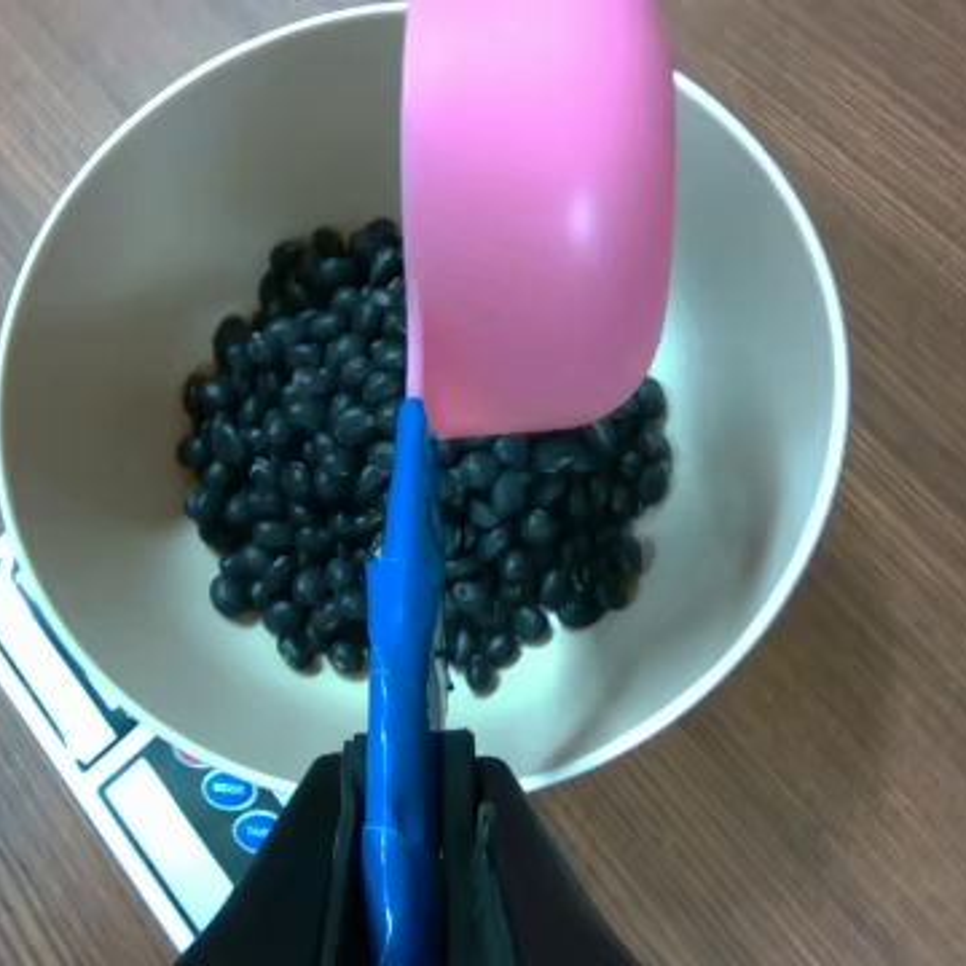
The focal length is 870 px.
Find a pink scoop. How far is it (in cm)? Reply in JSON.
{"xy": [540, 79], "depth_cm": 10.4}
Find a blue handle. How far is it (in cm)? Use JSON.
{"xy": [403, 578], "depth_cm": 8.7}
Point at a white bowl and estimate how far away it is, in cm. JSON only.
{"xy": [253, 159], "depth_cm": 21.2}
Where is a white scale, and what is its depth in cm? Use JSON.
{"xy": [183, 819], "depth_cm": 23.4}
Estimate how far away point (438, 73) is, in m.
0.106
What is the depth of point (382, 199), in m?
0.234
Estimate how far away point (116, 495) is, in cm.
20.5
